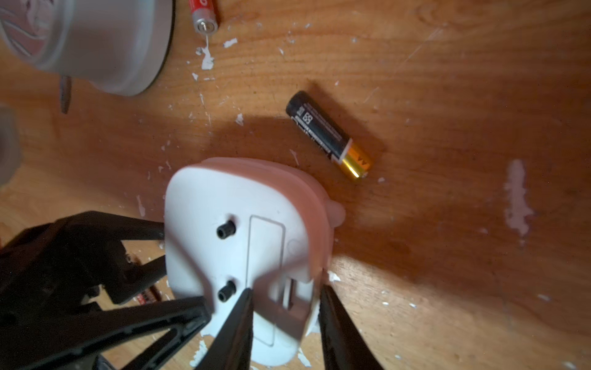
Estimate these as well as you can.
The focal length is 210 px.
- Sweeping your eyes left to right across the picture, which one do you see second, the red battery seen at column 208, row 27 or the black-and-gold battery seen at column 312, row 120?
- the black-and-gold battery
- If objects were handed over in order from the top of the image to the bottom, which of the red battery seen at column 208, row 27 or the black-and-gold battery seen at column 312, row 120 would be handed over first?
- the red battery
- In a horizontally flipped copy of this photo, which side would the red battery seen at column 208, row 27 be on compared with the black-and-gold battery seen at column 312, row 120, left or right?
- right
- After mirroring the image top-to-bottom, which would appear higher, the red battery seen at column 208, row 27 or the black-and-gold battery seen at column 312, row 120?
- the black-and-gold battery
